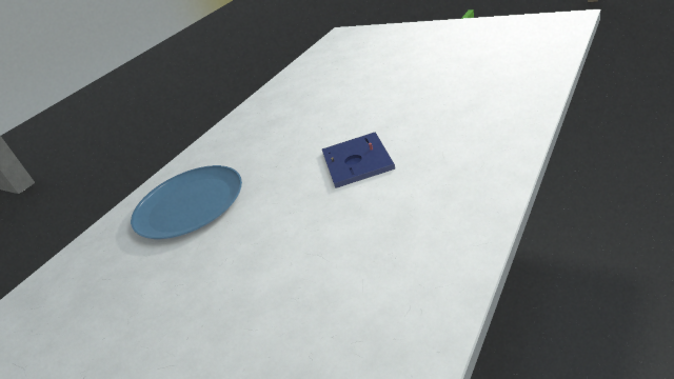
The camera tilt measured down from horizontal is 34 degrees.
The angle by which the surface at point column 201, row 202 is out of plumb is 90 degrees.
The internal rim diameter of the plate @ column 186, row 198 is 22.2 centimetres.
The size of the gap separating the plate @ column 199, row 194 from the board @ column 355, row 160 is 17.1 centimetres.
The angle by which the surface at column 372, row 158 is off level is 0 degrees.
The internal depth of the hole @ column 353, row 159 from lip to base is 0.8 centimetres.
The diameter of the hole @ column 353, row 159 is 3.5 centimetres.
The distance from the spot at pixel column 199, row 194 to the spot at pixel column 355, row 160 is 32.7 centimetres.
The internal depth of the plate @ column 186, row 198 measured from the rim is 1.3 centimetres.
